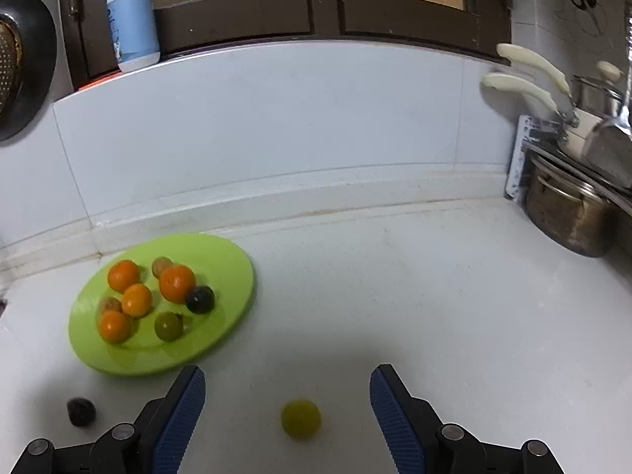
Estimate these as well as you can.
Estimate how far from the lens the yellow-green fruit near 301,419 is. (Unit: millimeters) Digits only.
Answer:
200
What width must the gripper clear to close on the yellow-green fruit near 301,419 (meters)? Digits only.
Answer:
0.029
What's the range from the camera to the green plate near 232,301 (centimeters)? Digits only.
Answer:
30.1
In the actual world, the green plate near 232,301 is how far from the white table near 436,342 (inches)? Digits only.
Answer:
7.7
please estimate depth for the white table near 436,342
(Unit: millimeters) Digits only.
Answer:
261
